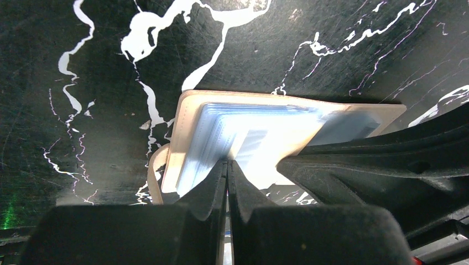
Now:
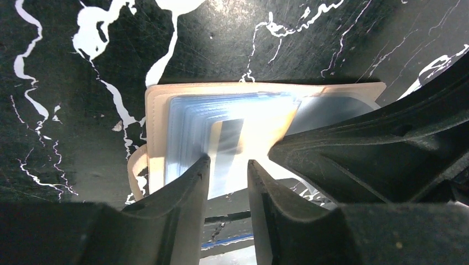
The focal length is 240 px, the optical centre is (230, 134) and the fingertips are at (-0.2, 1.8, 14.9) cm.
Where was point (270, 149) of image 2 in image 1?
[279, 161]
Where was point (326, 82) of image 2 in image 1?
[351, 101]
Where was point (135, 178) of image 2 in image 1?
[153, 173]
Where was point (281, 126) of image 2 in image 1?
[299, 141]
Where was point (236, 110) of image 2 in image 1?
[264, 121]
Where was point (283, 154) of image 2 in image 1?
[292, 169]
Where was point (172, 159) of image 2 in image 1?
[193, 159]
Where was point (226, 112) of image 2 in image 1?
[254, 122]
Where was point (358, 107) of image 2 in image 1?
[375, 126]
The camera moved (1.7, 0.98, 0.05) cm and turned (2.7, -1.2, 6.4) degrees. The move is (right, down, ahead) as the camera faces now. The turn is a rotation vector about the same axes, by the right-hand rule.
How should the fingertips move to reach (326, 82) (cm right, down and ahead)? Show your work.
Same point in image 1: (351, 101)
Lens distortion: small
Without the rotation = (351, 101) rotated by (-2.7, 1.2, -6.4) degrees = (353, 99)
Parallax in x = 353 - 326 = 27 px
Pixels from centre = 353 - 230 = 123 px
Depth = (focal length × move right - pixels from centre × move ahead) / parallax = (240 × 1.7 - 123 × 0.05) / 27 = (408 - 6.15) / 27 = 401.85 / 27 = 14.9 cm
Right of the camera = (x - centre x) × depth / focal length = (326 - 230) × 14.9 / 240 = 6.0 cm
Down from the camera = (y - centre y) × depth / focal length = (82 - 134) × 14.9 / 240 = -3.2 cm
From the fingertips = (right, down, depth) - fingertips = (6.0, -3.2, 14.9) - (-0.2, 1.8, 14.9) = (6.2, -5.0, 0.0) cm
Between the fingers? no
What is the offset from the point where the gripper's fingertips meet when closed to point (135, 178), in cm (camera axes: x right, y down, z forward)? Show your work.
Same point in image 1: (153, 173)
Lens distortion: small
Without the rotation = (153, 173) rotated by (-2.7, 1.2, -6.4) degrees = (163, 193)
Parallax in x = 163 - 135 = 28 px
Pixels from centre = 163 - 230 = -67 px
Depth = (focal length × move right - pixels from centre × move ahead) / parallax = (240 × 1.7 - (-67) × 0.05) / 28 = (408 - (-3.35)) / 28 = 411.35 / 28 = 14.7 cm
Right of the camera = (x - centre x) × depth / focal length = (135 - 230) × 14.7 / 240 = -5.8 cm
Down from the camera = (y - centre y) × depth / focal length = (178 - 134) × 14.7 / 240 = 2.7 cm
From the fingertips = (right, down, depth) - fingertips = (-5.8, 2.7, 14.7) - (-0.2, 1.8, 14.9) = (-5.6, 0.9, -0.2) cm
Between the fingers? no
